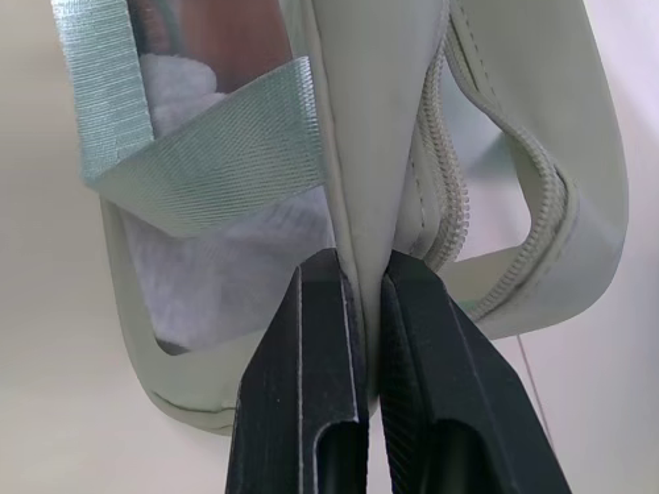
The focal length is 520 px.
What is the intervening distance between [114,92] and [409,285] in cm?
10.0

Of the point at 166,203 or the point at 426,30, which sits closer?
the point at 426,30

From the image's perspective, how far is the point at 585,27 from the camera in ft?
0.45

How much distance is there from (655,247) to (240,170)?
1.443 ft

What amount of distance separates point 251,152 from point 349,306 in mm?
43

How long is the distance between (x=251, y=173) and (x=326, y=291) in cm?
4.2

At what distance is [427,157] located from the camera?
0.10 meters

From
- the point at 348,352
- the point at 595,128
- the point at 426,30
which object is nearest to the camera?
the point at 348,352

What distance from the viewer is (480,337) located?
6.9cm

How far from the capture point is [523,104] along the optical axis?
0.12m

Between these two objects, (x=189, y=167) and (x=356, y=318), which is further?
(x=189, y=167)

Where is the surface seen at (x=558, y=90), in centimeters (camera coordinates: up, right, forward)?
(3.8, 5.5, 12.8)

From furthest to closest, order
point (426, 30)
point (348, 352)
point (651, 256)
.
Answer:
point (651, 256) > point (426, 30) > point (348, 352)

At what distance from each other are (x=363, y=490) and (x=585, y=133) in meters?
0.10

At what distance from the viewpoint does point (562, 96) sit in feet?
0.42

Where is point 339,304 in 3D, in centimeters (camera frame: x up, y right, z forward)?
(-0.8, 0.1, 7.1)

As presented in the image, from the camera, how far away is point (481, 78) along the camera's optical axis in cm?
13.1

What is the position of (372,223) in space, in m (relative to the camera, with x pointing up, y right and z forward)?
(0.004, 0.006, 0.080)

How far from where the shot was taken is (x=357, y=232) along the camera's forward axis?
79 millimetres

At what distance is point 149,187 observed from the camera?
125mm

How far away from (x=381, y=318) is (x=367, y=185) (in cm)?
2.1

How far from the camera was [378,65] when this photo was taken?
85mm
